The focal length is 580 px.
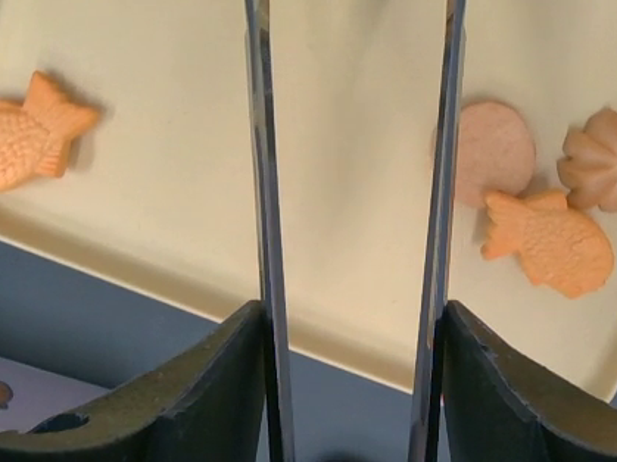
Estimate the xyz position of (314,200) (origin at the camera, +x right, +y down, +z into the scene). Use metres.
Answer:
(0.003, -0.013, 0.248)

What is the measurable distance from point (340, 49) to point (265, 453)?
18.9cm

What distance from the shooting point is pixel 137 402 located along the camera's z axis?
0.279 feet

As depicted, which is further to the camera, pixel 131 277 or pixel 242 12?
pixel 131 277

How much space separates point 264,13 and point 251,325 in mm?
152

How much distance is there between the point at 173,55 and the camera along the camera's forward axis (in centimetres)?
23.9

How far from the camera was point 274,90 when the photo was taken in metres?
0.239

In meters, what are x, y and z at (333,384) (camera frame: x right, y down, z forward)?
(0.012, 0.072, 0.268)

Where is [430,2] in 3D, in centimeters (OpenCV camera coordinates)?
(4.9, -9.1, 22.6)

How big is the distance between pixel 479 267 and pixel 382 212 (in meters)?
0.049

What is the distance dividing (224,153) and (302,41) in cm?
5.6

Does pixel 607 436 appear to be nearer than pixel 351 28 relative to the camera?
Yes

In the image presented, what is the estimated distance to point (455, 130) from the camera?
23.2 centimetres

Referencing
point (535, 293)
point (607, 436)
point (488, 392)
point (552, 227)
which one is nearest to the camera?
point (607, 436)

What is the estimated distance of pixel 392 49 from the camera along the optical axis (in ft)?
0.758

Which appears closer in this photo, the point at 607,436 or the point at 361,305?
the point at 607,436

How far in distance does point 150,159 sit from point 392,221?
105 mm

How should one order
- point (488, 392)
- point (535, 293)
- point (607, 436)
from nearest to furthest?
point (607, 436)
point (488, 392)
point (535, 293)

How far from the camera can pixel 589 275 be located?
0.750 ft

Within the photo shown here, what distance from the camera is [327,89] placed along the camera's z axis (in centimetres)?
23.7

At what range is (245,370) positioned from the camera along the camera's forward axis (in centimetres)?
11.3

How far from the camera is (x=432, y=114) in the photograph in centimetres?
23.5

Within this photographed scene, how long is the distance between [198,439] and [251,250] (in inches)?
6.85
